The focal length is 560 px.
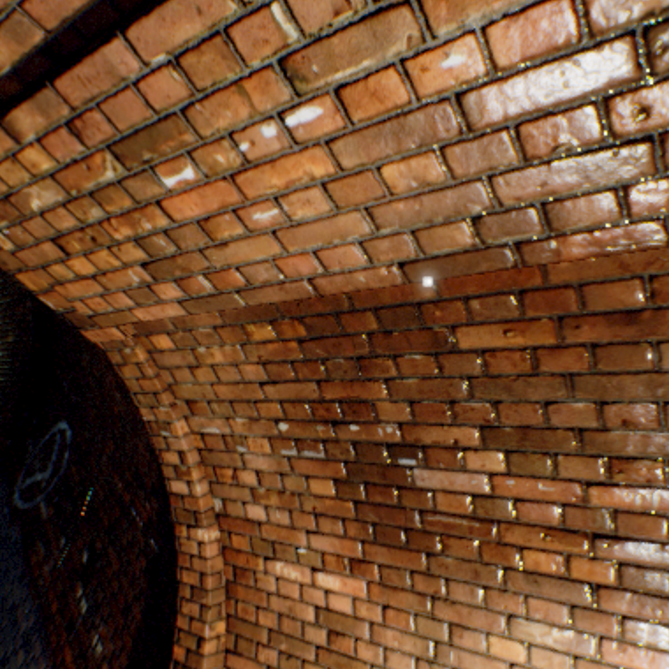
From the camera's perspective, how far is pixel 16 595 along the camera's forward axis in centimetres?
472

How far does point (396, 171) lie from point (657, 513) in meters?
1.23

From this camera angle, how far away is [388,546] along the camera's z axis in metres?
2.24

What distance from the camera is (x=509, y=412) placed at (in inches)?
69.0

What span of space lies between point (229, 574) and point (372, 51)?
2.61 metres

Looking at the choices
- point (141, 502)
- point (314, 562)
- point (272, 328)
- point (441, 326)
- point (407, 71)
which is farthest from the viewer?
point (141, 502)

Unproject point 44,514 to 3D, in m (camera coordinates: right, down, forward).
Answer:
(-2.78, 1.75, 5.29)

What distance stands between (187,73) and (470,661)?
2135 mm

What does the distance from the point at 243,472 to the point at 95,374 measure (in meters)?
3.15

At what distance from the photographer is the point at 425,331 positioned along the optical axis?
1.78 metres

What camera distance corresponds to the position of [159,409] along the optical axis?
2.80 meters

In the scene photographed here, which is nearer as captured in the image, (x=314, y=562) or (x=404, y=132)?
(x=404, y=132)

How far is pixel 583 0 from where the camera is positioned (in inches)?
36.0

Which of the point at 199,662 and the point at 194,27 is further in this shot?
the point at 199,662

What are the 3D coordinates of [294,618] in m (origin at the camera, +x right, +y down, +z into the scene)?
(-0.19, 1.38, 2.59)

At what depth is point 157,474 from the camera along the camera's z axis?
383 cm

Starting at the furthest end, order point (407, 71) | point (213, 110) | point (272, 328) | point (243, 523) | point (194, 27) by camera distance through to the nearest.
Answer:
point (243, 523) > point (272, 328) > point (213, 110) > point (194, 27) > point (407, 71)

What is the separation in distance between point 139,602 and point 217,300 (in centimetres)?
280

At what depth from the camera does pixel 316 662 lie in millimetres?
2492

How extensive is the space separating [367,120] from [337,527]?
1.75 metres

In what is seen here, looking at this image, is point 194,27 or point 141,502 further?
point 141,502

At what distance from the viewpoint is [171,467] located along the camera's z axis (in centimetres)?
292

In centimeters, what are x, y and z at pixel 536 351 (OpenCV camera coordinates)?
(58, 6, 161)
